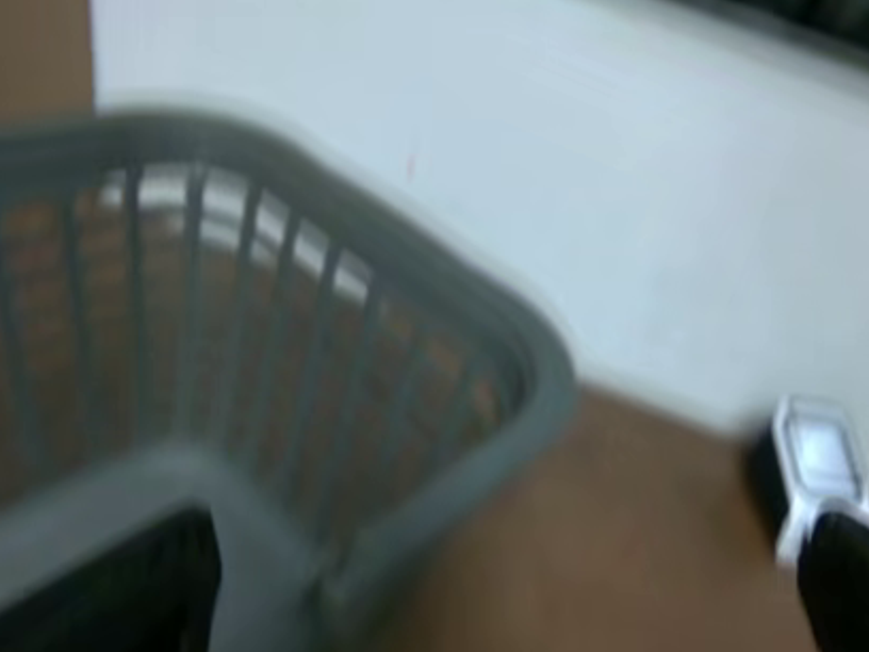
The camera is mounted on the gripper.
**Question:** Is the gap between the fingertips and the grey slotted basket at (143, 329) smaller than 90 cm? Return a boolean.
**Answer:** True

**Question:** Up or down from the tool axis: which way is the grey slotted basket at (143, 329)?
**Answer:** Down

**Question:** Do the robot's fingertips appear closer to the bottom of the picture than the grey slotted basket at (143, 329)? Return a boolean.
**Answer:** True

